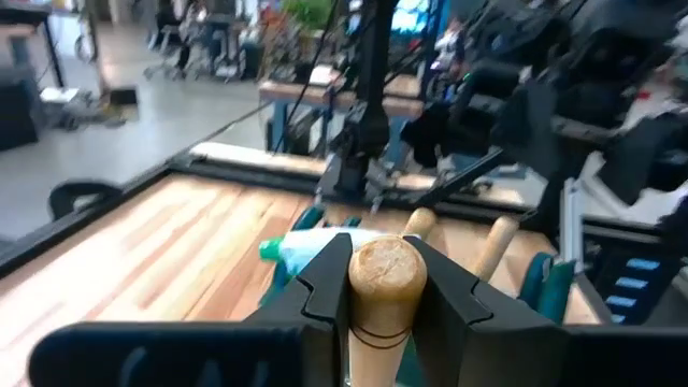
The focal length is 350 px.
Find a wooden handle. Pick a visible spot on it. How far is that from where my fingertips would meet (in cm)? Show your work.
Where the fingertips would meet: at (378, 257), depth ~ 11.0 cm
Wooden handle: at (388, 272), depth ~ 8.1 cm
Ahead = object depth - fingertip depth = 8.1 - 11.0 = -2.9 cm
Right of the fingertips ~ 0.0 cm
Down from the fingertips ~ -0.2 cm
Distance = sqrt(ahead**2 + right**2 + down**2) = sqrt((-2.9)**2 + 0.0**2 + (-0.2)**2) = 2.9 cm
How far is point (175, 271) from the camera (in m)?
0.46
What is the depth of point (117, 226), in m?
0.54
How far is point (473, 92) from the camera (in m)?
0.29
